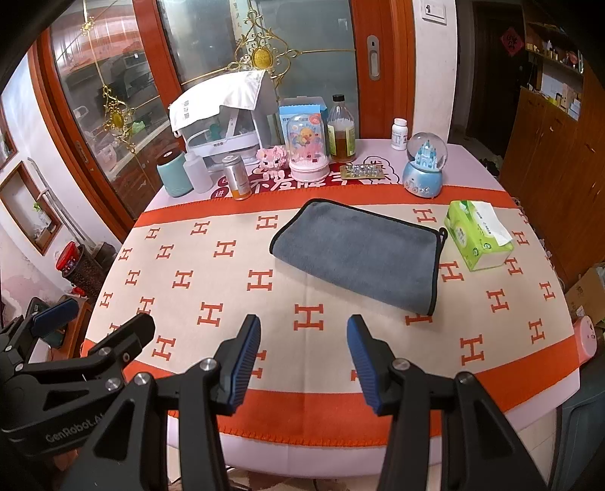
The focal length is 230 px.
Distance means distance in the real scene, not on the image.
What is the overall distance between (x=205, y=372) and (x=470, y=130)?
3807 millimetres

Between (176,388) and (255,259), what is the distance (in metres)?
0.378

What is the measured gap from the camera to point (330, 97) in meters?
0.650

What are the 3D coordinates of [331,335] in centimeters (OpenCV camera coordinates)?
(4.1, 11.3, 33.1)

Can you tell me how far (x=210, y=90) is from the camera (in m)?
0.478

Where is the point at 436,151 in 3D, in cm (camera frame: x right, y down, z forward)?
(29.4, -24.0, 41.1)

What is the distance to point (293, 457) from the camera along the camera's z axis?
224 millimetres

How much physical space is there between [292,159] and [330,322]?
0.425m

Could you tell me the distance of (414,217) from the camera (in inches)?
17.89

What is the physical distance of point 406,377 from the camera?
71 millimetres

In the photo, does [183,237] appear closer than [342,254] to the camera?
No

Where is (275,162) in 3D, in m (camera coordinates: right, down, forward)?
(-0.077, -0.258, 0.579)

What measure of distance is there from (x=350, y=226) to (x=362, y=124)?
0.495 m

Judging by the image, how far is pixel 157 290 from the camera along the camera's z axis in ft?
1.388

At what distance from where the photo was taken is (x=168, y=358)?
12.98 inches

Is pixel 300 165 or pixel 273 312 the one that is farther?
pixel 300 165

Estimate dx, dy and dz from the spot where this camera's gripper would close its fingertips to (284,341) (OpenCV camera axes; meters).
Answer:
(-0.030, 0.088, 0.204)

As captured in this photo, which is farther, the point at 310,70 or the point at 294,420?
the point at 310,70

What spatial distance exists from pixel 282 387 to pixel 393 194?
18.45 inches

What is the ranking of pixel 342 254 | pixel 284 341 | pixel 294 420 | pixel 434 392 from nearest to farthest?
pixel 434 392 < pixel 294 420 < pixel 284 341 < pixel 342 254

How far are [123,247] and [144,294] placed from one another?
0.248 metres

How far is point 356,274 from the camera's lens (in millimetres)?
370

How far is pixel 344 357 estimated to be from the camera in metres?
0.307

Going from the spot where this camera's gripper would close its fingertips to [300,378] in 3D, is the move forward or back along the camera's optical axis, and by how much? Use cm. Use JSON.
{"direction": "forward", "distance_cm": 16.7}

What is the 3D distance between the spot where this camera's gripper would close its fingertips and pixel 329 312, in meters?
0.232

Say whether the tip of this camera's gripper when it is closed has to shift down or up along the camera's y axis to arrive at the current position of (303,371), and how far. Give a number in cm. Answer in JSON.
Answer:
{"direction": "down", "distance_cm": 12.3}

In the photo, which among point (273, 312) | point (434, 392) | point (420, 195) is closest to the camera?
point (434, 392)
